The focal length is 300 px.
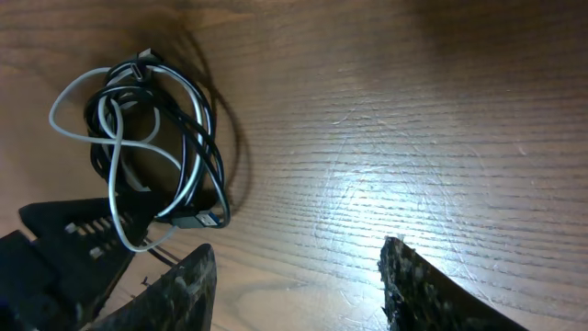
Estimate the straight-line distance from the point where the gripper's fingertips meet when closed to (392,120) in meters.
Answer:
0.10

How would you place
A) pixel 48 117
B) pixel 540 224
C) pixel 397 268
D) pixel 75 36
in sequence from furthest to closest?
pixel 48 117 > pixel 75 36 > pixel 540 224 > pixel 397 268

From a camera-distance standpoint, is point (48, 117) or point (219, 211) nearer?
point (219, 211)

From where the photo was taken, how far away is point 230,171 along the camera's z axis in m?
0.21

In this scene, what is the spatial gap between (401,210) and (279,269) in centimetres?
10.4

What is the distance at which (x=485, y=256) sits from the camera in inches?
6.08

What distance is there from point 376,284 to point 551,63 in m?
0.15

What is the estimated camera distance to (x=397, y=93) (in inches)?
5.88

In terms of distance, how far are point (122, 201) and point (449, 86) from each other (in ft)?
0.70

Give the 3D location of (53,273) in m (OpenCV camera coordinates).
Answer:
(-0.126, 0.058, 0.157)

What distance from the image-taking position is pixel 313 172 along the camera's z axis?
0.605ft

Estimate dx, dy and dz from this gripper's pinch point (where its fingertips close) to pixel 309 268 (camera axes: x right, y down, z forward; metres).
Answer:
(0.013, 0.038, 0.114)

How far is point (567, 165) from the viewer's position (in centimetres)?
12.8

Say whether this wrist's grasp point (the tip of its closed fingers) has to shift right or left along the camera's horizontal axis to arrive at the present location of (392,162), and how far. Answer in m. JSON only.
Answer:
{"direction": "right", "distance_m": 0.055}

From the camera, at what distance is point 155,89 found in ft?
0.68

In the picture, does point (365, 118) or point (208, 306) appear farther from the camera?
point (365, 118)

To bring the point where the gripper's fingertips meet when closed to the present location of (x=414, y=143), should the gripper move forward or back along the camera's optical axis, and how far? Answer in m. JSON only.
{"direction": "forward", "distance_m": 0.058}

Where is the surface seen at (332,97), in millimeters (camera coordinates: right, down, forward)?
(23, -37, 165)

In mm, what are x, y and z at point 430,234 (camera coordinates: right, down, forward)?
(77, 39, 164)

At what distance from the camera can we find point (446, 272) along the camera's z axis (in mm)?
166

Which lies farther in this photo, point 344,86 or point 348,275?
point 348,275

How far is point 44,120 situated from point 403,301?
0.37 m

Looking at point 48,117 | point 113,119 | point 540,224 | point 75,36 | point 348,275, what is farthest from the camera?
point 48,117

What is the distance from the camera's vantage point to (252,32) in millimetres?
174

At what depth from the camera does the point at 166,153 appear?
0.760ft

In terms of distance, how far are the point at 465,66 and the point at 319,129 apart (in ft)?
0.26

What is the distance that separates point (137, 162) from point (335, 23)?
20.1 cm
